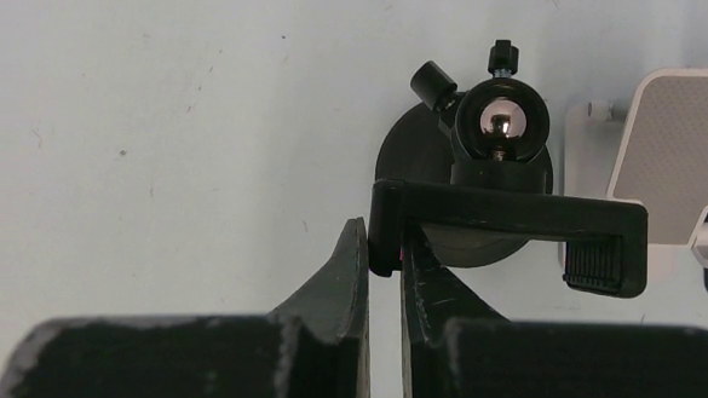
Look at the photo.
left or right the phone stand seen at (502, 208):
right
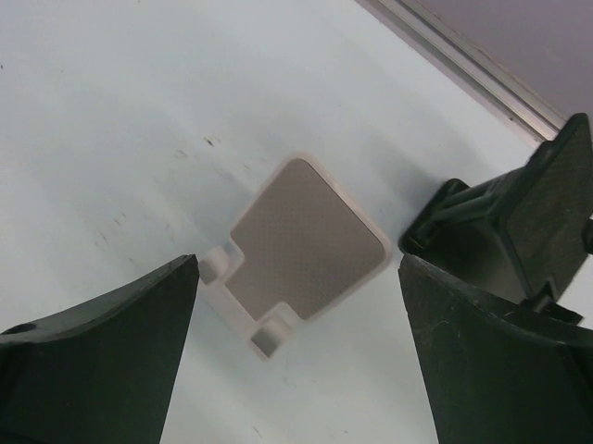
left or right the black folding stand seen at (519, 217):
right
